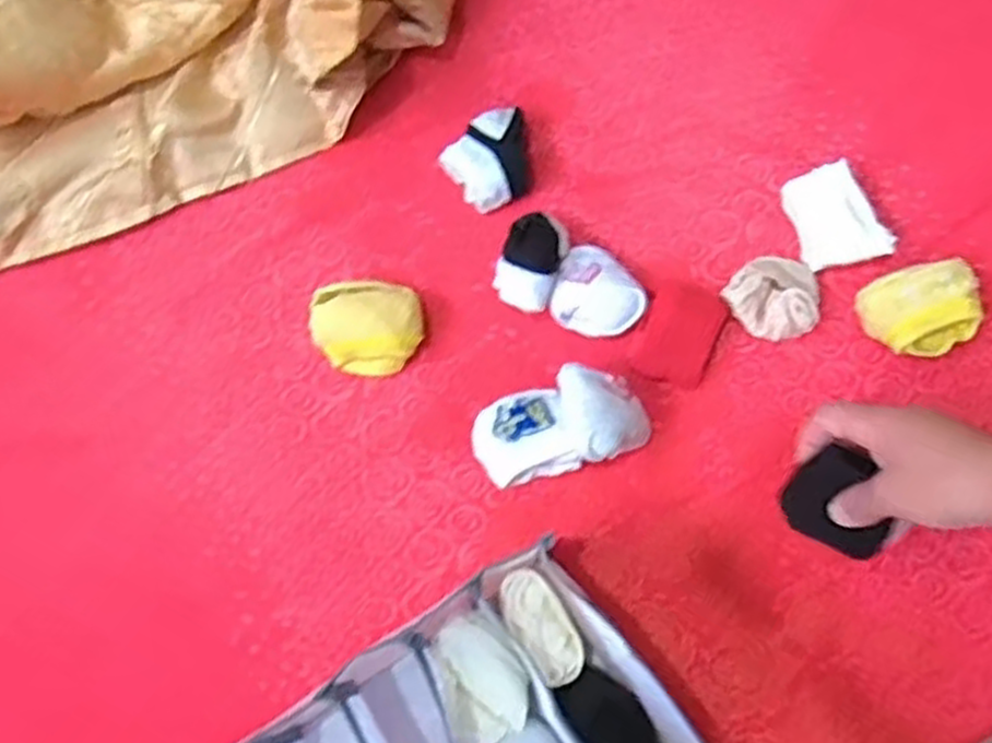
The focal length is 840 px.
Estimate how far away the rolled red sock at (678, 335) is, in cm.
61.2
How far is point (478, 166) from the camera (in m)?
0.642
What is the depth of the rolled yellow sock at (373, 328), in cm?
62.4
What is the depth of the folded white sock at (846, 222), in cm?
63.4
